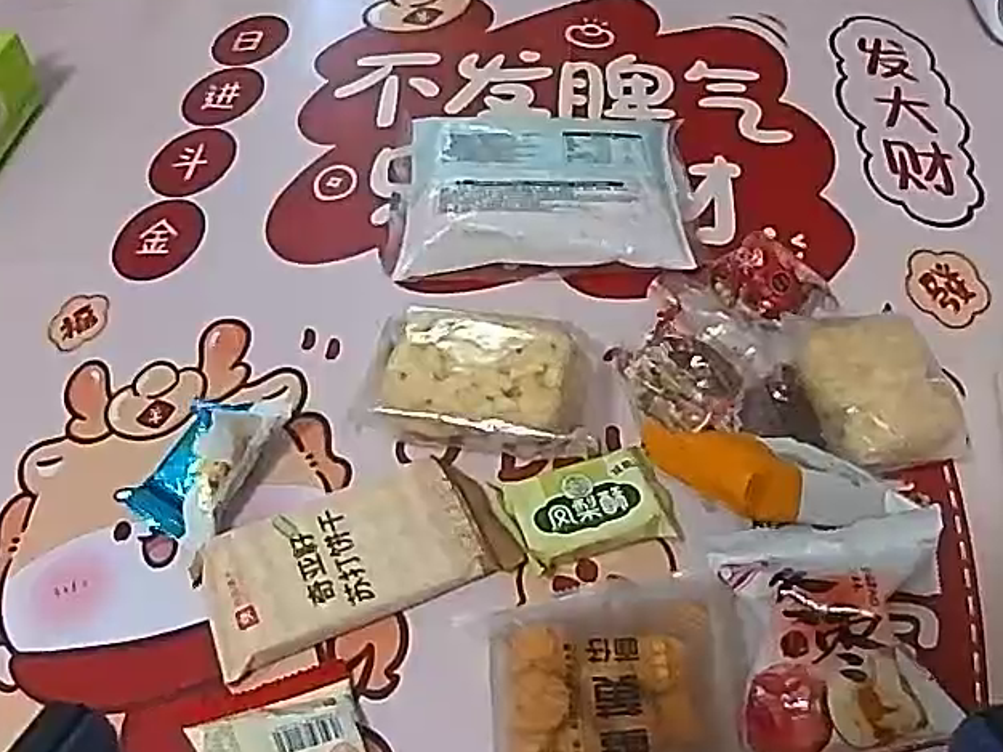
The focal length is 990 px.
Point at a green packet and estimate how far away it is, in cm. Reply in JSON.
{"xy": [577, 509], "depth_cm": 40.4}
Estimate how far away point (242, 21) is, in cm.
65.5
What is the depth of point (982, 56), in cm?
61.9
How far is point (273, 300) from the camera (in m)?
0.496
